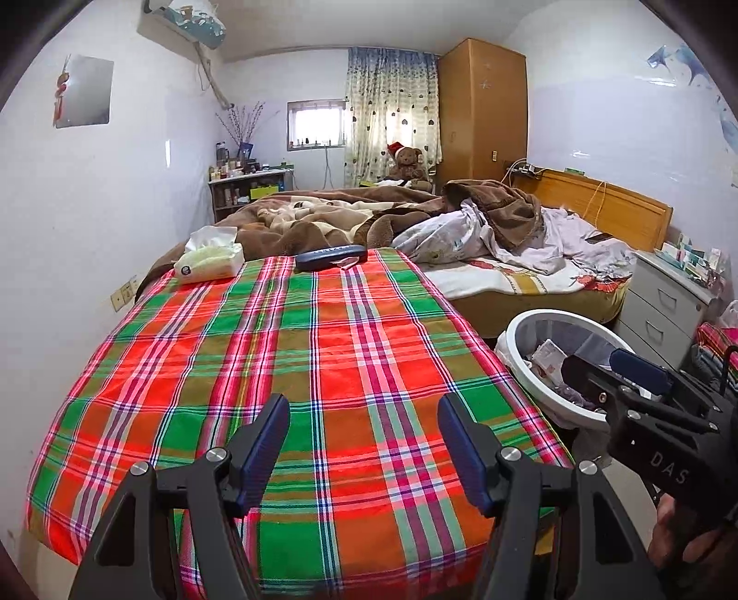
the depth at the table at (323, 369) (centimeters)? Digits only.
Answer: 29.8
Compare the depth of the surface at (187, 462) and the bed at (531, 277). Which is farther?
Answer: bed at (531, 277)
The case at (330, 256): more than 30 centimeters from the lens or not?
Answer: yep
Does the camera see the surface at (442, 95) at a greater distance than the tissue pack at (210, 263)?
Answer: yep
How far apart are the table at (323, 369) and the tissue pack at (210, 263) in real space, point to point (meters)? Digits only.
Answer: 0.365
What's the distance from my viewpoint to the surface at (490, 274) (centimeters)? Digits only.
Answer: 80.1
